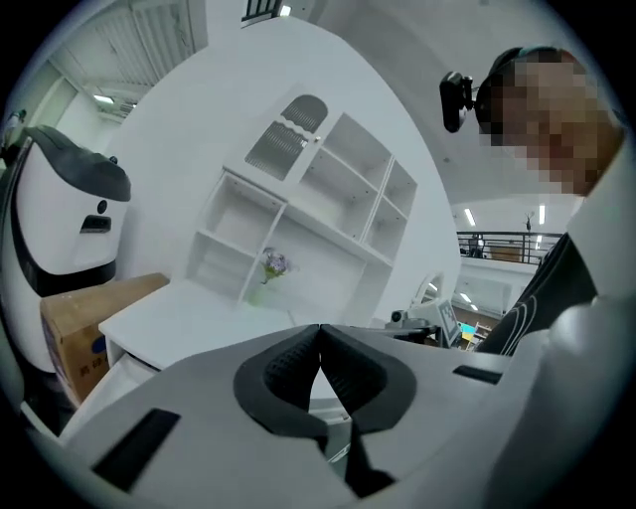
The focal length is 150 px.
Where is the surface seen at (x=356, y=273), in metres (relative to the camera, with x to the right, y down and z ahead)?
(0.277, 0.157, 1.091)

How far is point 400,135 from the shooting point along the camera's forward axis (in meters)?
1.220

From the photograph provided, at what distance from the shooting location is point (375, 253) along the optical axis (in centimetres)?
82.0

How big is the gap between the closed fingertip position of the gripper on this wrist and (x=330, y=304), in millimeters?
968

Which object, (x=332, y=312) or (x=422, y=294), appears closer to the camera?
(x=332, y=312)

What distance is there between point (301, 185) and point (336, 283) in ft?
2.283

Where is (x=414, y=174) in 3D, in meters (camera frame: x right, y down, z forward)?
(1.003, -0.821, 1.311)

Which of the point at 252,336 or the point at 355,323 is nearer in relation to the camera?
the point at 252,336

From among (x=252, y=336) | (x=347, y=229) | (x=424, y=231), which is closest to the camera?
(x=252, y=336)

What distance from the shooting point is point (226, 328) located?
17.44 inches

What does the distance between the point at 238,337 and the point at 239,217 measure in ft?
2.046

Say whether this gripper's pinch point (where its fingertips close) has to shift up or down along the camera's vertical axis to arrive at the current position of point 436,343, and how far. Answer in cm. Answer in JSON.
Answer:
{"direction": "down", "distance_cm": 7.0}

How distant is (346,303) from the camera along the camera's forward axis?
1.072 metres

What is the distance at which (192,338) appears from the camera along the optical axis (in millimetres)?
310

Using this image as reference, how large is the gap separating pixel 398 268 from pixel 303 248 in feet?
2.970

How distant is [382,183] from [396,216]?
0.254 metres

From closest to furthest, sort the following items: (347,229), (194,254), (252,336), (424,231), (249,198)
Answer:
1. (252,336)
2. (194,254)
3. (249,198)
4. (347,229)
5. (424,231)

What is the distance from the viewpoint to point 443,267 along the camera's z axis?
5.425ft

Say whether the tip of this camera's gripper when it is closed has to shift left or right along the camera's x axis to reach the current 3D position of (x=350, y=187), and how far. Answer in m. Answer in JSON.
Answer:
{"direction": "right", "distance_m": 0.190}

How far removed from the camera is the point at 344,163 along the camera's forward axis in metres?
0.715

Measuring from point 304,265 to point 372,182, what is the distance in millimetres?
709

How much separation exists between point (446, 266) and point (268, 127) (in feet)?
7.905

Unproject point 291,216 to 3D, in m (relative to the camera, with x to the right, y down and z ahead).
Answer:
(-0.153, -0.206, 0.822)

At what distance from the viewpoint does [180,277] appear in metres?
0.508

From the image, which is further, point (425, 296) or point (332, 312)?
point (425, 296)

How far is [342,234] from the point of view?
2.412 feet

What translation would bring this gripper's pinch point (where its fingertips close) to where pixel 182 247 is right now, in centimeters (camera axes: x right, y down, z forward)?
(-55.7, -7.7, 37.2)
